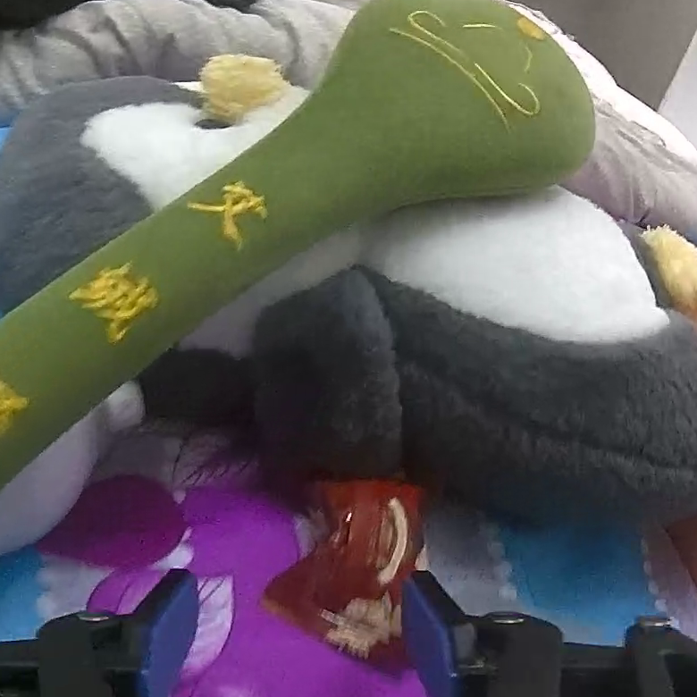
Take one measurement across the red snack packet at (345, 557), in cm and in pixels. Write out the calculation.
Actual size ≈ 5.1 cm
Edge pixels: (331, 642), (358, 480)
Size in pixels = √((358 − 331)² + (642 − 480)²) = 164 px
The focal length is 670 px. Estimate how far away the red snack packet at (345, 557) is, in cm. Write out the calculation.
Depth = focal length × actual size ÷ size in pixels = 670 × 5.1 ÷ 164 = 20.8 cm
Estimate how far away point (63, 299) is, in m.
0.14
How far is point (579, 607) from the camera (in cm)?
23.3
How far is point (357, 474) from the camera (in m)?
0.21
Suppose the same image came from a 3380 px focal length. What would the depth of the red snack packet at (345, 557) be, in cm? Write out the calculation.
Depth = focal length × actual size ÷ size in pixels = 3380 × 5.1 ÷ 164 = 105.1 cm
